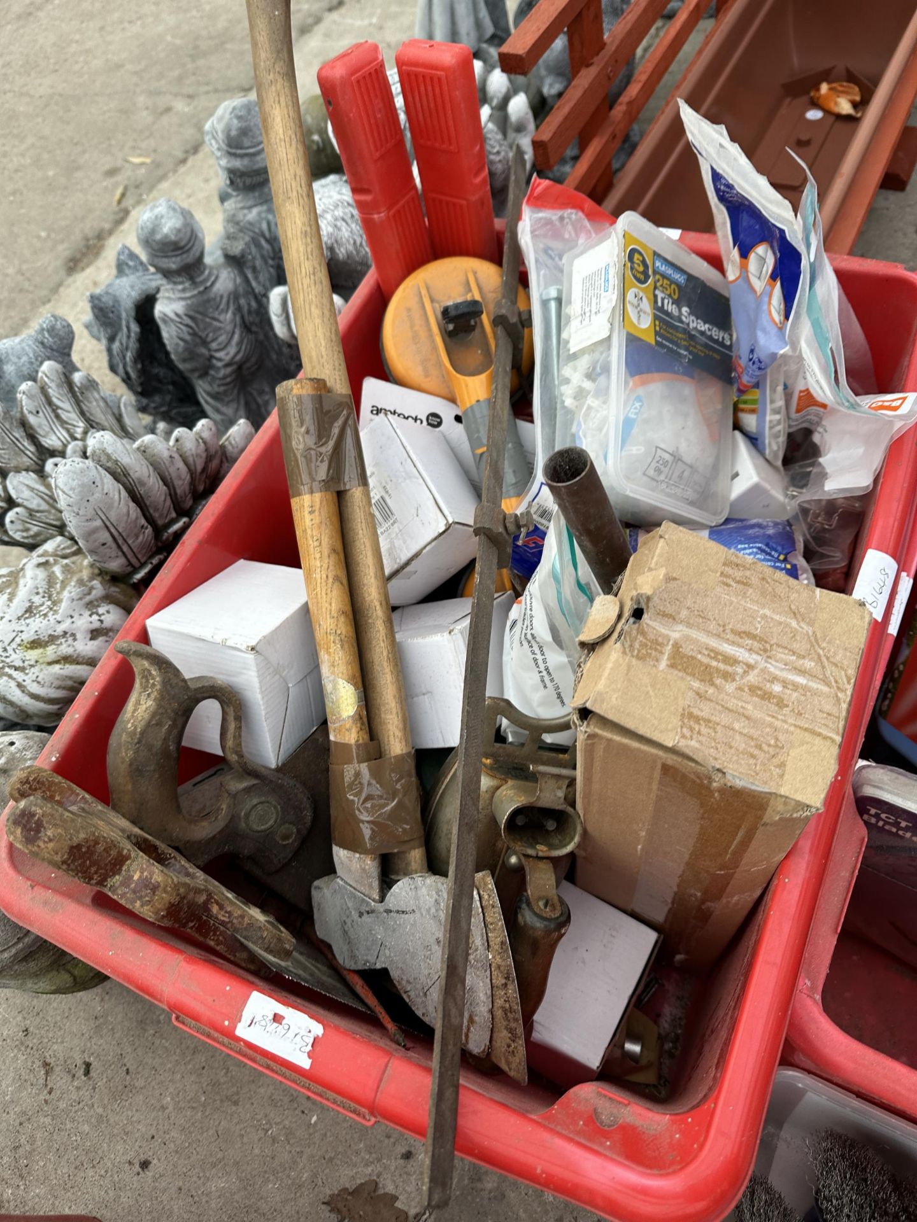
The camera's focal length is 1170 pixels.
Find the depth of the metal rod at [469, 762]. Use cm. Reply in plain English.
In this image, the depth of the metal rod at [469, 762] is roughly 80.5cm.
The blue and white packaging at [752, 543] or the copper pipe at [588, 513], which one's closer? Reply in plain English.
Between the copper pipe at [588, 513] and the blue and white packaging at [752, 543], the lens is nearest to the copper pipe.
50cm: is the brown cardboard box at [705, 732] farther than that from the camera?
yes
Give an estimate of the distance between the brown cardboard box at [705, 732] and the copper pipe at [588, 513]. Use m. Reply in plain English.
From the brown cardboard box at [705, 732] to the copper pipe at [588, 513] it is 0.163m.
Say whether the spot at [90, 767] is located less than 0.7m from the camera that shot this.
no
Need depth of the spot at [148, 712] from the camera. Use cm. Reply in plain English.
Seen from the camera, the spot at [148, 712] lies at a depth of 84.7cm.
